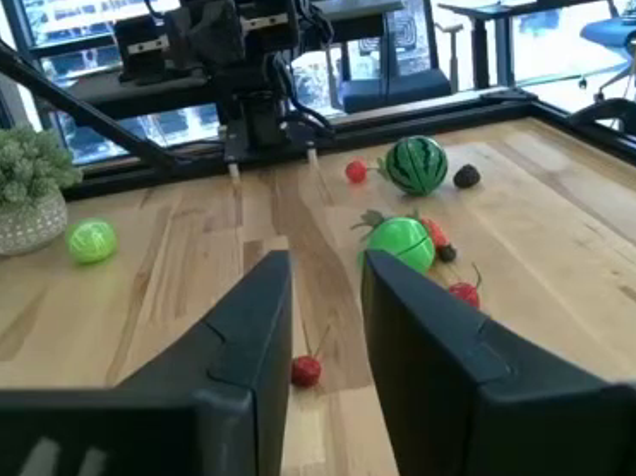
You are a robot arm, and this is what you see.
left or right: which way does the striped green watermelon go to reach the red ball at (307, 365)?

left

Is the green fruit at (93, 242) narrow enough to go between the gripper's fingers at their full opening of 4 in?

yes

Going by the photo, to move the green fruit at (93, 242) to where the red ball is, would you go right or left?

right

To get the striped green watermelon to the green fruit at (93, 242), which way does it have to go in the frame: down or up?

down

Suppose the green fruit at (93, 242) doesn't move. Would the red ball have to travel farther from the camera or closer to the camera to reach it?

farther

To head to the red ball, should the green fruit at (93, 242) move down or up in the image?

down

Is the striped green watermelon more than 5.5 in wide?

no

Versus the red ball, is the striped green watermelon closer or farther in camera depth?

farther

